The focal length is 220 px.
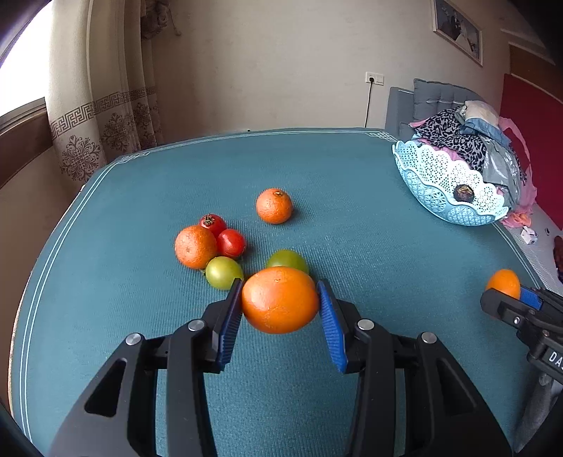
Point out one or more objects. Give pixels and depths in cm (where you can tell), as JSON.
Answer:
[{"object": "curtain", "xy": [106, 105]}, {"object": "teal tablecloth", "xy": [369, 246], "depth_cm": 21.6}]

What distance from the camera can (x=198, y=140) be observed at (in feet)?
1.497

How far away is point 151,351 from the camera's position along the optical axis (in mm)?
64

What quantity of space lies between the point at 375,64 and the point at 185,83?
136.8 centimetres

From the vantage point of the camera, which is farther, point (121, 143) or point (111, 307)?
point (121, 143)

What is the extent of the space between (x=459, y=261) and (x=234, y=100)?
1429 millimetres

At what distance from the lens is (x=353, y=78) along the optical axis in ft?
4.051

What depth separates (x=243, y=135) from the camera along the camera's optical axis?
46.8 centimetres

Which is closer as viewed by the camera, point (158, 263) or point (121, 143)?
point (158, 263)

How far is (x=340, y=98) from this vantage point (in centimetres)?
133.0

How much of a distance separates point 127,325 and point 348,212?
26.6 cm

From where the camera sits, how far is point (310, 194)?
28.4cm

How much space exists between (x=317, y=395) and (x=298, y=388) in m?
0.014

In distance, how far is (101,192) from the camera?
28.5 centimetres

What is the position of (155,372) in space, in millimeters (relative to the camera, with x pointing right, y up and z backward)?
(-49, -55, -61)

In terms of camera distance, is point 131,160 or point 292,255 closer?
point 292,255

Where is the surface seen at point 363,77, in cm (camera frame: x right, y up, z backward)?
(62.9, 114.9, -123.2)

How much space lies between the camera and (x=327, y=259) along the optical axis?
0.204m
